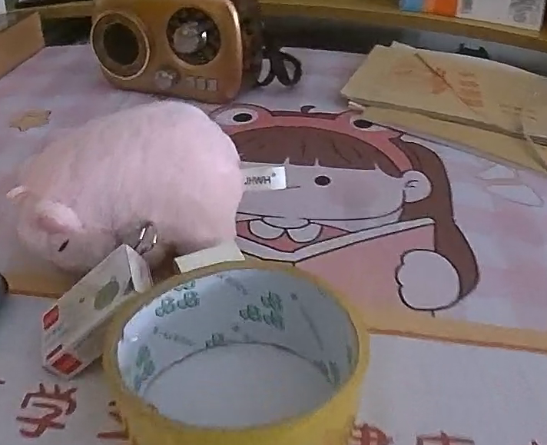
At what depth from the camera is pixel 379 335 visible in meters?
0.24

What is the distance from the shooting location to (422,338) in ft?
0.80

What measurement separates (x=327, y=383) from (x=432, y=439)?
48 millimetres

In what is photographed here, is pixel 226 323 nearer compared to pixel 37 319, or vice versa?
pixel 226 323

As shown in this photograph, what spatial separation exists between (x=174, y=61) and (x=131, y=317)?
10.75 inches

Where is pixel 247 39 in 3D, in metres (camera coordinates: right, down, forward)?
(-0.017, -0.133, 0.401)

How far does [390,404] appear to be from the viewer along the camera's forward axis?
214 mm

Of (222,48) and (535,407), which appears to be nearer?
(535,407)

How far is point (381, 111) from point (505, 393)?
0.25 m

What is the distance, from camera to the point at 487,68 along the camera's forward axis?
478 mm

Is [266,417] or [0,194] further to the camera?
[0,194]

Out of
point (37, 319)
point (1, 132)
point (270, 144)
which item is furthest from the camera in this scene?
point (1, 132)

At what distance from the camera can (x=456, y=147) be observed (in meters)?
0.38

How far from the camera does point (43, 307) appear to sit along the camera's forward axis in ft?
0.85

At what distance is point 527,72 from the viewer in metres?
0.48

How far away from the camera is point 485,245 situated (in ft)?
0.97

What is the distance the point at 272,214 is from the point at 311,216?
2.1 centimetres

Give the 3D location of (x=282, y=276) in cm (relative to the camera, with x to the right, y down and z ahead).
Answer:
(0.3, 2.0, 21.6)

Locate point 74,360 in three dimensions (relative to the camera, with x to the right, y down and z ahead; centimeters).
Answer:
(-8.0, 5.4, 21.7)

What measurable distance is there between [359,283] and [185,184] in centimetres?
9.5

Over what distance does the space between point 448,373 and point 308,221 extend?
117 millimetres

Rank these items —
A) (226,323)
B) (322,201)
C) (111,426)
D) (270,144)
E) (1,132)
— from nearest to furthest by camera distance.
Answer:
(111,426)
(226,323)
(322,201)
(270,144)
(1,132)

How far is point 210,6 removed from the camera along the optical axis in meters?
0.39
